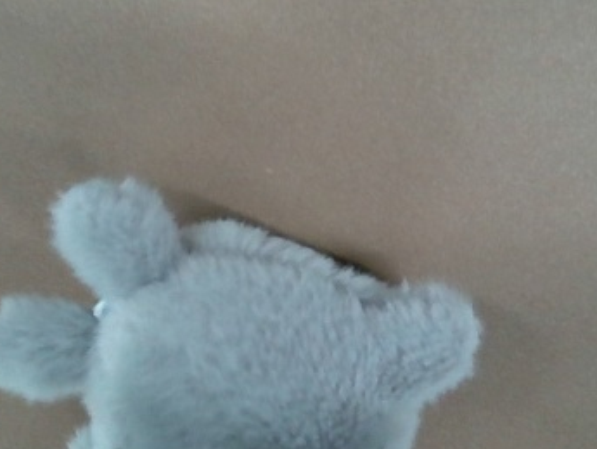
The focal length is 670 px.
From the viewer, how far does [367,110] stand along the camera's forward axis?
16.1 cm

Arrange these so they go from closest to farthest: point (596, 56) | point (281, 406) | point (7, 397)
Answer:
point (281, 406), point (596, 56), point (7, 397)

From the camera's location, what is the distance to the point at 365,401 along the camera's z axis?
132 millimetres

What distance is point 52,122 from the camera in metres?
0.166

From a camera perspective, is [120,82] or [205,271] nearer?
[205,271]

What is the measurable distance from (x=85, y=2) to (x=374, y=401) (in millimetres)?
114

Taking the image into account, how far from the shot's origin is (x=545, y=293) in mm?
167

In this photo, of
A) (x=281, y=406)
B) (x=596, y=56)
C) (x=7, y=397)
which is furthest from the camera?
(x=7, y=397)

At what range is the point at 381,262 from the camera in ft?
0.551

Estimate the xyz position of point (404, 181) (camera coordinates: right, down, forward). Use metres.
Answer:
(0.026, -0.010, 0.163)

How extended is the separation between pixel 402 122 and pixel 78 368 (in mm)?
93

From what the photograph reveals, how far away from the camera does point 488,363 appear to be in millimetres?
171

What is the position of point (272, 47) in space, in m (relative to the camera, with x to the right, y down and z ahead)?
(-0.006, -0.042, 0.159)

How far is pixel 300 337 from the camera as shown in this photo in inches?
5.26

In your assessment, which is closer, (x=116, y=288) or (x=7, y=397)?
(x=116, y=288)

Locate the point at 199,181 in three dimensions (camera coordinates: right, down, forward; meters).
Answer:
(-0.025, -0.011, 0.167)

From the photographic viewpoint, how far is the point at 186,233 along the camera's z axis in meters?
0.159

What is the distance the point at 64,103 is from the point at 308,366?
0.090 meters

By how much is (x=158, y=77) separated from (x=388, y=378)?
89mm

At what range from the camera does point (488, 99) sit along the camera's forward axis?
15.8 cm

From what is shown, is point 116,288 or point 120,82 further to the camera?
point 120,82

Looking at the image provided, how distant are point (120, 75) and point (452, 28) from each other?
0.262 ft
